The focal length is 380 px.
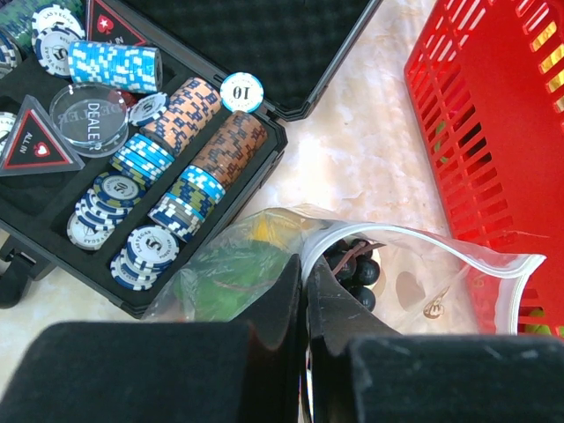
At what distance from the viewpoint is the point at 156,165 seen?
0.322 metres

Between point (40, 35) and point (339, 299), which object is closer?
point (339, 299)

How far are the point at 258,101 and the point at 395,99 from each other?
0.195m

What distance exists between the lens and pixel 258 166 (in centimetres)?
35.0

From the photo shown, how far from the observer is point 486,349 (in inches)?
1.25

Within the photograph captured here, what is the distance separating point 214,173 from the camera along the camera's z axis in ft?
1.055

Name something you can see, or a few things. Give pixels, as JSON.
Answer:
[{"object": "zip-top bag", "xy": [434, 240]}]

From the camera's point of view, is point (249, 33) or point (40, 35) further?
point (249, 33)

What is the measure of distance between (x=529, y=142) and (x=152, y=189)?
30.1 centimetres

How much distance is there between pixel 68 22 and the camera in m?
0.345

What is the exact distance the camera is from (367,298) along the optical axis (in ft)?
0.816

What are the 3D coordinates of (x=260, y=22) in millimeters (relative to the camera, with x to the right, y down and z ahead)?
(-20, -181, 365)

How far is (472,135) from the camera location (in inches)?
13.94

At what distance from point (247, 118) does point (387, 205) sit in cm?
18.3

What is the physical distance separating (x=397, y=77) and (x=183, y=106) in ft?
0.919

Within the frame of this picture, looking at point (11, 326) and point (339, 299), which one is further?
point (11, 326)

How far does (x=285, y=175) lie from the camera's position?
1.336 feet

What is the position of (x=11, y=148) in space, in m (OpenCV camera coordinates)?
(-0.218, -0.051, 0.319)
